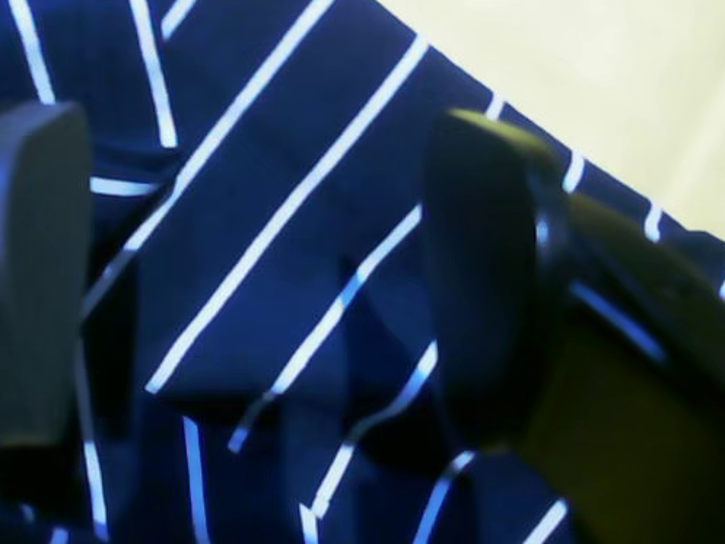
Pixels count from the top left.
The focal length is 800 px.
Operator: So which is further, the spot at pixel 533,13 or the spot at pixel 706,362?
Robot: the spot at pixel 533,13
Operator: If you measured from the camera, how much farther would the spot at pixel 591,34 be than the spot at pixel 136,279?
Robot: approximately 8.5 cm
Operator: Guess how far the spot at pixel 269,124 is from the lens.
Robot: approximately 17.7 cm
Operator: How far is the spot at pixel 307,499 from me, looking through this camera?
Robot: approximately 19.1 cm
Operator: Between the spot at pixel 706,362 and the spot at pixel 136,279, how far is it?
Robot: approximately 12.7 cm
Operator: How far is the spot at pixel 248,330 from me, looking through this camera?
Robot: approximately 17.9 cm
